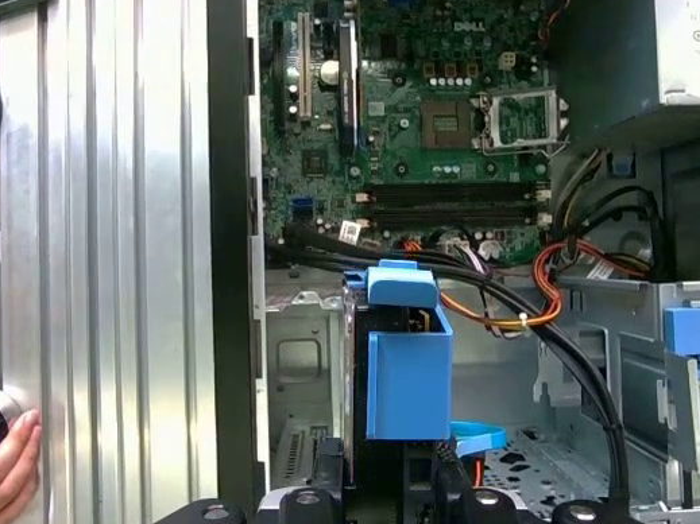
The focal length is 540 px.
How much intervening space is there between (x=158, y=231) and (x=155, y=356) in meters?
0.105

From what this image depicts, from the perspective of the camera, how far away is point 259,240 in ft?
0.938

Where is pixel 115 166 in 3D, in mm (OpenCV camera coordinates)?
(-197, -81, 446)

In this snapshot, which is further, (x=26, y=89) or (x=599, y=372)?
(x=26, y=89)

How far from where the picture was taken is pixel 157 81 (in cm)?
44.8

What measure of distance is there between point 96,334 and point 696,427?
0.426m

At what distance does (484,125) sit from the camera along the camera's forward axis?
17.43 inches

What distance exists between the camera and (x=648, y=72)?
0.317 metres

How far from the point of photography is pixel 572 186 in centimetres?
43.6

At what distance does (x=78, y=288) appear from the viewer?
17.48 inches

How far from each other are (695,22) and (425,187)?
209 millimetres

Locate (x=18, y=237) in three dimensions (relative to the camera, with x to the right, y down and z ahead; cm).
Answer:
(-27.6, -2.0, 44.2)

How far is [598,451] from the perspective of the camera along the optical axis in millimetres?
381

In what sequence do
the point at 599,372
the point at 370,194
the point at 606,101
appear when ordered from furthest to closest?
the point at 370,194 > the point at 606,101 > the point at 599,372

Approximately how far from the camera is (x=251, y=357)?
0.281m

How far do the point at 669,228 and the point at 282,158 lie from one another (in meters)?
0.334

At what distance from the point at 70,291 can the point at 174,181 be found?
12.6cm

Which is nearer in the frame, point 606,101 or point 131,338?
point 606,101

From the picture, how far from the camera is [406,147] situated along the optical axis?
1.447 ft

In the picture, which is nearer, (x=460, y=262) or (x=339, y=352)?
(x=460, y=262)

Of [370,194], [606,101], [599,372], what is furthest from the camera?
[370,194]

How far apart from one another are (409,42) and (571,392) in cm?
31.0

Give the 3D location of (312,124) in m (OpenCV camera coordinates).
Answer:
(-0.031, -0.113, 0.436)
